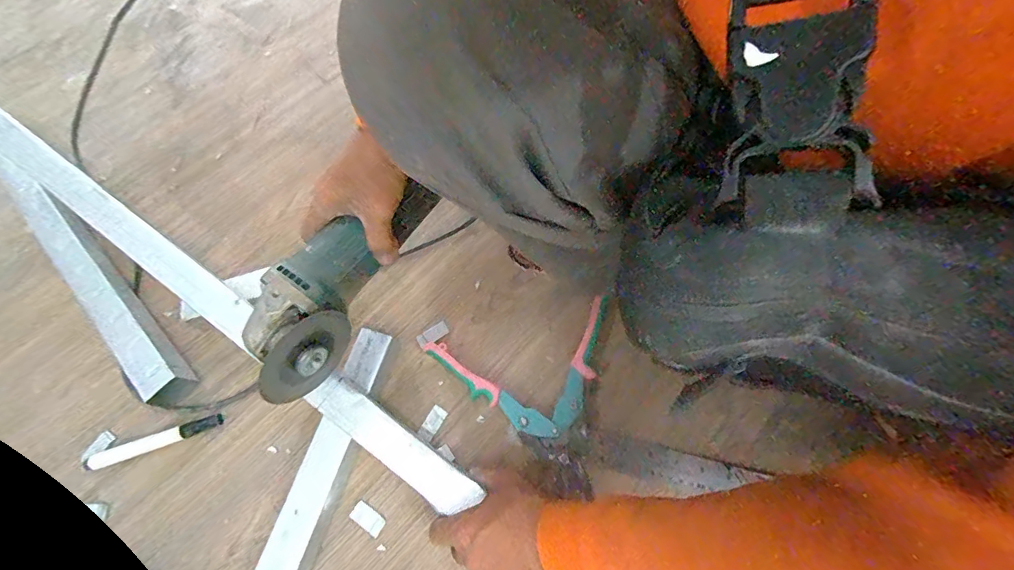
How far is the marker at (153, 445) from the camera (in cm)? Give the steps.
Edge pixels: (82, 465), (224, 420)
Real size parallel to the image plane ~ 16.3 cm
Size in pixels = sqrt((224 - 82)**2 + (465 - 420)**2) = 149 px
Focal length ~ 460 px
Distance from the camera = focal length * real size / size in pixels = 460 * 16.3 / 149 = 50.3 cm
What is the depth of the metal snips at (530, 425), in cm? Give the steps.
Edge pixels: (592, 301), (592, 498)
Real size parallel to the image plane ~ 21.8 cm
Size in pixels = 498 - 301 = 197 px
Distance from the camera = focal length * real size / size in pixels = 460 * 21.8 / 197 = 50.9 cm
